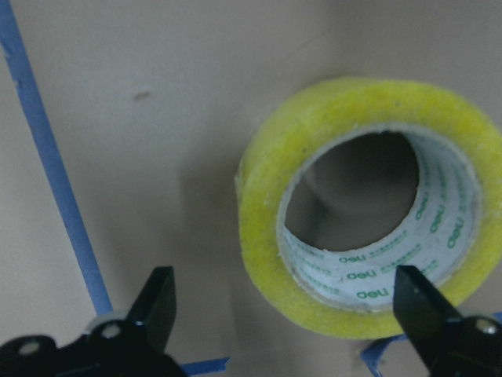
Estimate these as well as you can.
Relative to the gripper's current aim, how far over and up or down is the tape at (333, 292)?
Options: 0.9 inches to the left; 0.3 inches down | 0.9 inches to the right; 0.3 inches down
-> 0.9 inches to the right; 0.3 inches down
